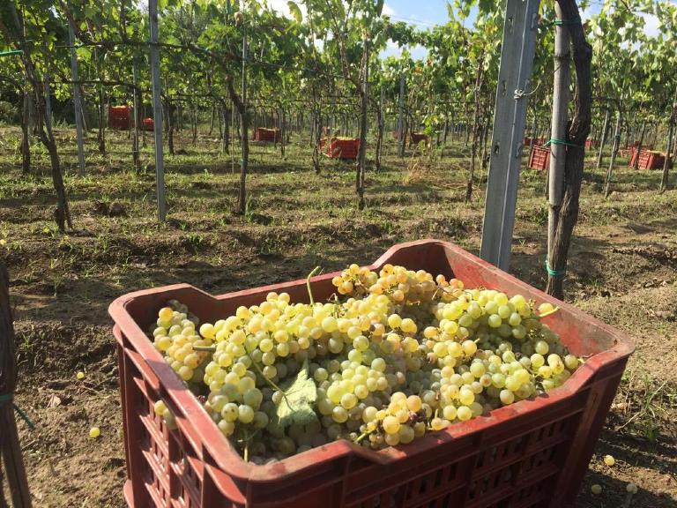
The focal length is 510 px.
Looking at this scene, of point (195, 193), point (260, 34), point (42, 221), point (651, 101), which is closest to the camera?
point (42, 221)

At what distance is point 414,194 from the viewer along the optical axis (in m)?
9.42

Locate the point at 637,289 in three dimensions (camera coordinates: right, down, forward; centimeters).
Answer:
(291, 35, 498)

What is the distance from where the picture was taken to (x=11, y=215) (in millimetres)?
6516

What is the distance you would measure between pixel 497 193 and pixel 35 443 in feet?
8.92

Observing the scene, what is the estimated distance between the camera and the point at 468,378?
60.1 inches

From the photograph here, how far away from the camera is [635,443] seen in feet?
8.52

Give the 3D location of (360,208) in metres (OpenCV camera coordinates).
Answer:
(0.34, -0.69, 7.82)

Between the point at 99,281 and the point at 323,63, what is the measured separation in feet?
37.5

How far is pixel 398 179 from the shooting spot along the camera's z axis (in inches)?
446

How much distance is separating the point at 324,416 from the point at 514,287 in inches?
41.6

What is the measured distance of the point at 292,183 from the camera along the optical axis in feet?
33.1

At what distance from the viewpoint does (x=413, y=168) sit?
440 inches

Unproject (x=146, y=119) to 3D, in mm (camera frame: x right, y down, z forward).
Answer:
(-7335, -5143, 19594)

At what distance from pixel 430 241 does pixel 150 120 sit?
63.6 feet

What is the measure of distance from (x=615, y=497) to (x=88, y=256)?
451 cm

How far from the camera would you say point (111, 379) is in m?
3.06

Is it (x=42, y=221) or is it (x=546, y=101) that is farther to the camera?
(x=546, y=101)

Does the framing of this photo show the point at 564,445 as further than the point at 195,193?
No

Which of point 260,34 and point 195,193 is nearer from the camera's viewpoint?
point 195,193

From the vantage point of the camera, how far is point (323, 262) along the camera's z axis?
5289mm

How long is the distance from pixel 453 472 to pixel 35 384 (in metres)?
2.62

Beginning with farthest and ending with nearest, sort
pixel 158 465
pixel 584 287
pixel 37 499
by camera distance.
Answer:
pixel 584 287, pixel 37 499, pixel 158 465
